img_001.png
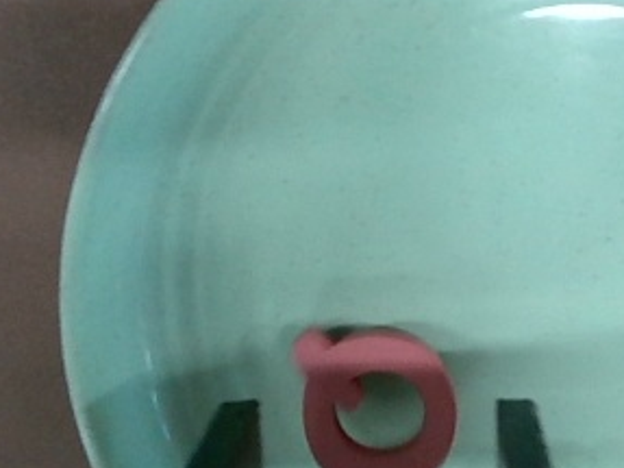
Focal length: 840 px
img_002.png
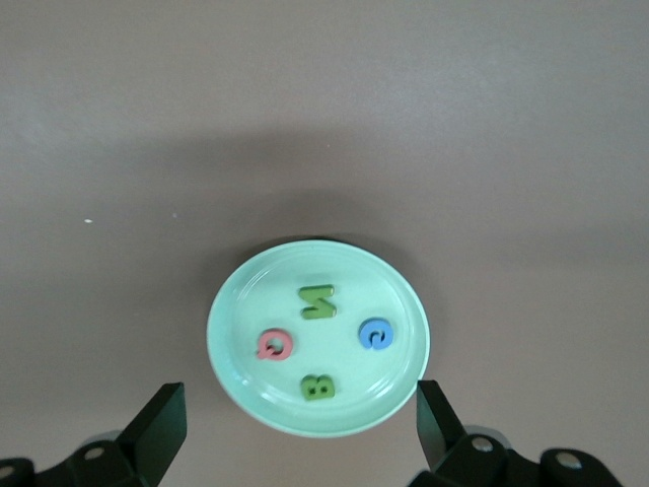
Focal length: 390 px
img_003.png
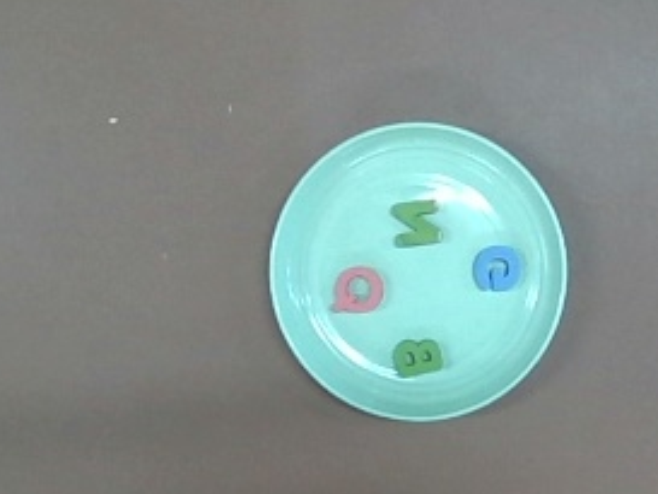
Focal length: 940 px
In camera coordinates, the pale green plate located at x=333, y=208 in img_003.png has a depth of 64.9 cm.
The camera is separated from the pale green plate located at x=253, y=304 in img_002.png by 36.3 cm.
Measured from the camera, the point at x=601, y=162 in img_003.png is 62.5 cm away.
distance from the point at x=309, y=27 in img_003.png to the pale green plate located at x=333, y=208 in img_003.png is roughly 12.0 cm
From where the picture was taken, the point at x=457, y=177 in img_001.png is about 16.9 cm away.
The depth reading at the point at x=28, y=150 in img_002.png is 33.8 cm.
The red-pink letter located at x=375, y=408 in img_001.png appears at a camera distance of 18.1 cm.
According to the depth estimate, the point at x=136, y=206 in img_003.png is 67.5 cm from the camera.
